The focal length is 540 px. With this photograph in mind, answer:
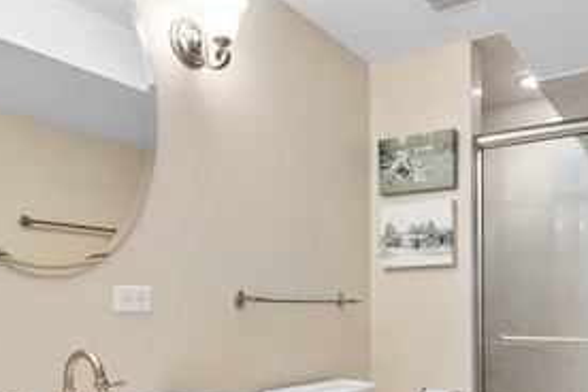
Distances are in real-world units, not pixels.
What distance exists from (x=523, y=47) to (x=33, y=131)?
1.64 meters

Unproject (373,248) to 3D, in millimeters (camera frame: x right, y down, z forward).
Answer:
(408, 266, 2622)

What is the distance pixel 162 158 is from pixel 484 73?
172cm

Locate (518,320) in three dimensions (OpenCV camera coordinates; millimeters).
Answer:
(1070, 585, 2362)

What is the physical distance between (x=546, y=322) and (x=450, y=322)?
0.48 m

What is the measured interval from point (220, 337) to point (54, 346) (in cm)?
56

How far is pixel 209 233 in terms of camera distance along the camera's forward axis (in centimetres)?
190

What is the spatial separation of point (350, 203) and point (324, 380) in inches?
32.5

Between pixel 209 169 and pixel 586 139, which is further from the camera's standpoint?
pixel 586 139

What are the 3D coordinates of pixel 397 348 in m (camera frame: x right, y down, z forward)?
(0.50, 0.73, 2.45)

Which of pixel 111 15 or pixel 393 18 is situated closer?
pixel 111 15

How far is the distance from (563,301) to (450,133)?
0.95 m

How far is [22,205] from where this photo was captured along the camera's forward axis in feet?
4.80

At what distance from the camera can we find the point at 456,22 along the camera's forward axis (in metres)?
2.36

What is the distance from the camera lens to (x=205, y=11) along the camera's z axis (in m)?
1.96

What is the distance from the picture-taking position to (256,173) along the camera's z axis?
6.93 feet

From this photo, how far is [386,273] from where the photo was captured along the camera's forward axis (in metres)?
2.56

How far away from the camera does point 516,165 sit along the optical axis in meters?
2.44

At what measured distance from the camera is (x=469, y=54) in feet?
8.16

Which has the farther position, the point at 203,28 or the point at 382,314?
the point at 382,314

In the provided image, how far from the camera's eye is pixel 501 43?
8.16 feet
